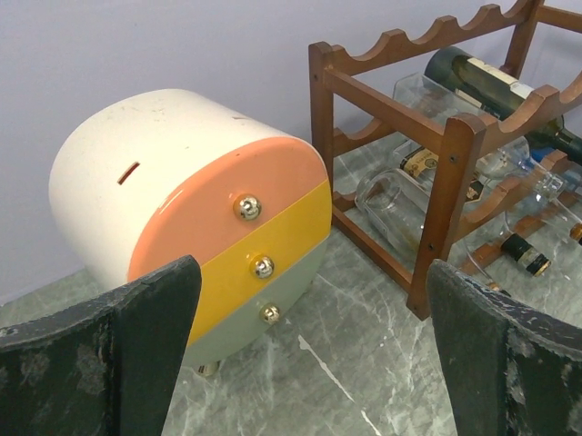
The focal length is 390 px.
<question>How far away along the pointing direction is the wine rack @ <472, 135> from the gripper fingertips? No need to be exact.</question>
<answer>17 cm</answer>
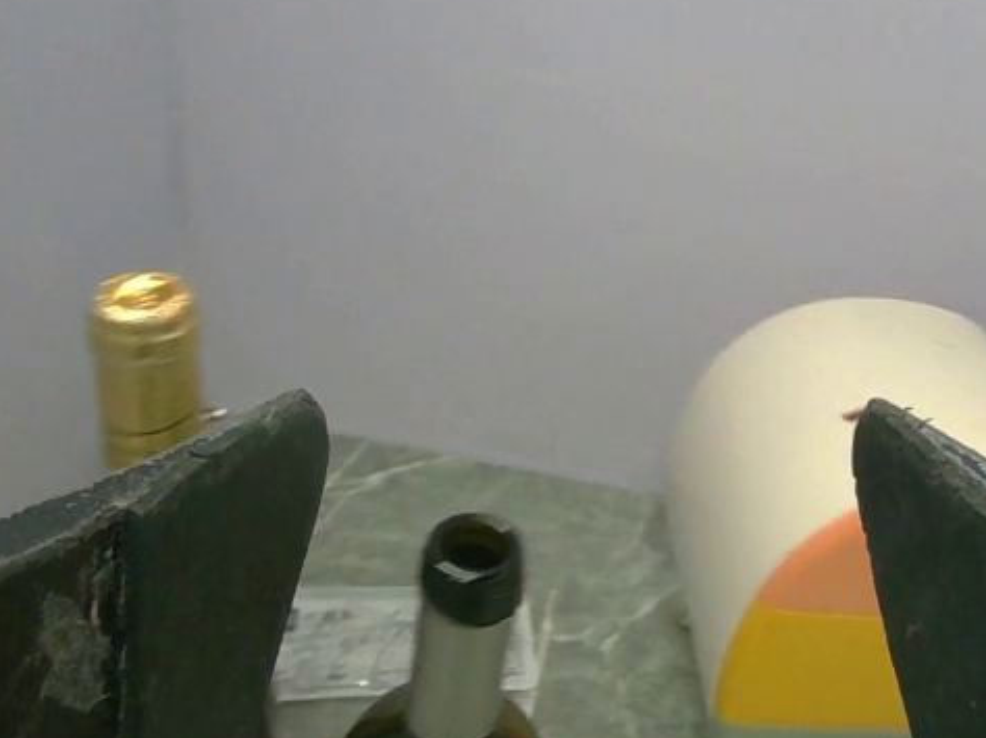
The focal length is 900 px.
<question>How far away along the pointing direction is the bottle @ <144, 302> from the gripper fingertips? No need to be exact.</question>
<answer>8 cm</answer>
